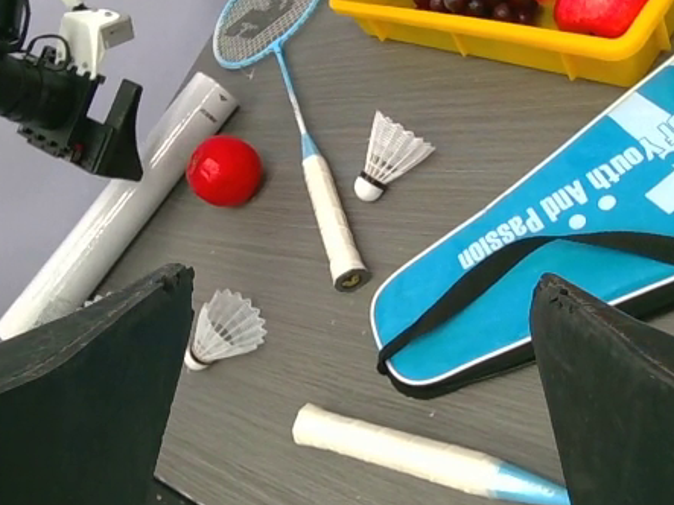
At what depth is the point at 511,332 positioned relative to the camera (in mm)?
401

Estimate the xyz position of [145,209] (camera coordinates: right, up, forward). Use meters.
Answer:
(-0.235, 0.054, 0.744)

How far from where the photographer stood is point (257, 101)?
0.753 meters

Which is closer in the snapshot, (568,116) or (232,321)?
(568,116)

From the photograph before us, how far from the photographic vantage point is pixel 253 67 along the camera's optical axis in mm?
801

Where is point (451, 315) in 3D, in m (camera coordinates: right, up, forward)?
(0.082, -0.045, 0.429)

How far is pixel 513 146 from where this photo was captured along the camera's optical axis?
493 mm

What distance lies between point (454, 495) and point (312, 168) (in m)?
0.327

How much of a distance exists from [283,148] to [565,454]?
22.99 inches

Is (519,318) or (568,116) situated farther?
(568,116)

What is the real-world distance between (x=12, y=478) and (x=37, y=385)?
1.2cm

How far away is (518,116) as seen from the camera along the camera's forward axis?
50.4cm

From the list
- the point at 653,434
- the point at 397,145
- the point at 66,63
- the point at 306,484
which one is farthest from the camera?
the point at 66,63

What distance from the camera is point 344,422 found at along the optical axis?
44.0 centimetres

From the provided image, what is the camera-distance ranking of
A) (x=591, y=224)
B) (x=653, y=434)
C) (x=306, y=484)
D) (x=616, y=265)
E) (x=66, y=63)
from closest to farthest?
(x=653, y=434), (x=616, y=265), (x=591, y=224), (x=306, y=484), (x=66, y=63)

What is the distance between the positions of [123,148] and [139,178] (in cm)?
4.6

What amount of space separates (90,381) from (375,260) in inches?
16.81

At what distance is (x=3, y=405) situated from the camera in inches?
3.04

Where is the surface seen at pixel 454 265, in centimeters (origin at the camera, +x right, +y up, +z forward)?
(8.9, -0.9, 45.1)

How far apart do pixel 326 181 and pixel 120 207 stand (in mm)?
291

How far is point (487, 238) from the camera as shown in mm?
443

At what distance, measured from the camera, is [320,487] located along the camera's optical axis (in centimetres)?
45.0

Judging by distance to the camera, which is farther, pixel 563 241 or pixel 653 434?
pixel 563 241
